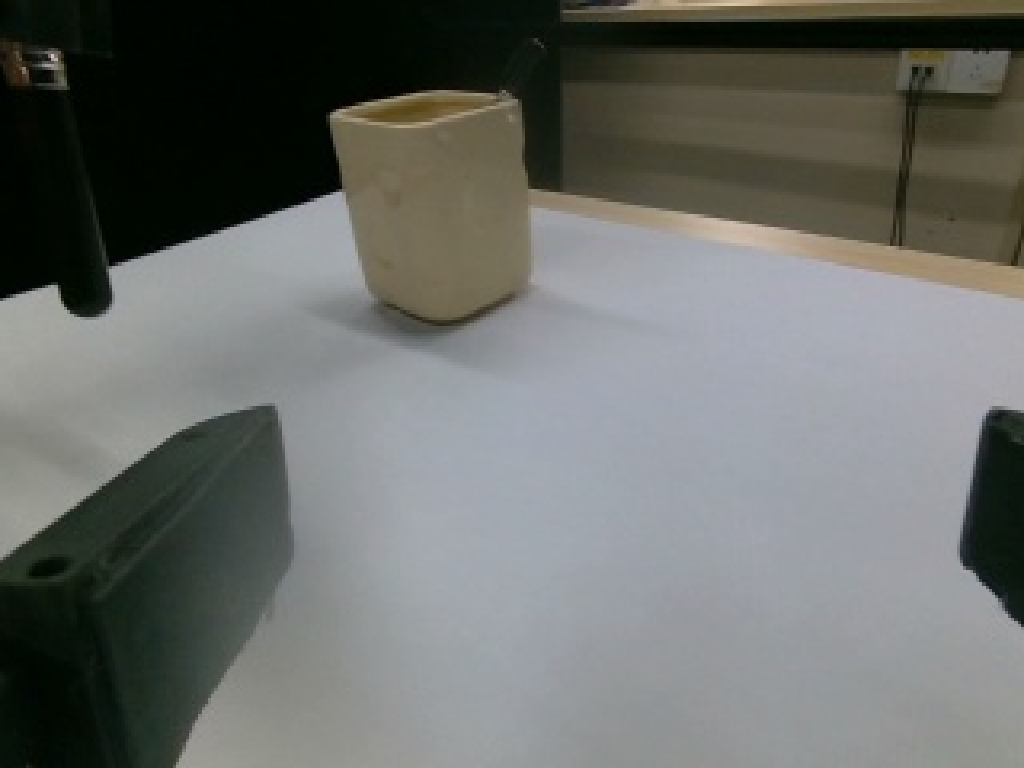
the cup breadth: 9.6 centimetres.
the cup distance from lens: 33.0 centimetres.
